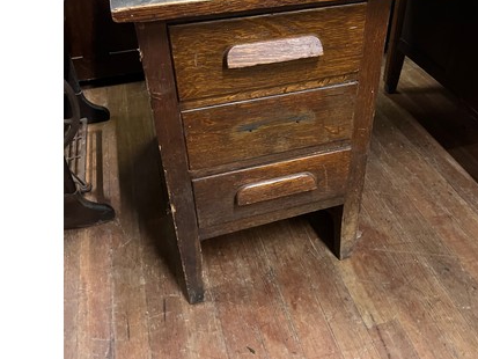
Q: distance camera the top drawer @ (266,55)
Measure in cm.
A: 132.2 centimeters
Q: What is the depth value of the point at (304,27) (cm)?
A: 134.1 centimeters
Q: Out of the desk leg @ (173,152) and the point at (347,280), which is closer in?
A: the desk leg @ (173,152)
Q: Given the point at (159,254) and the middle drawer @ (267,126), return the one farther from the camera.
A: the point at (159,254)
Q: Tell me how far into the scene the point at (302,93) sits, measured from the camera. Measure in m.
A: 1.432 meters
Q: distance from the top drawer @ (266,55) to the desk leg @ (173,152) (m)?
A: 0.294 meters
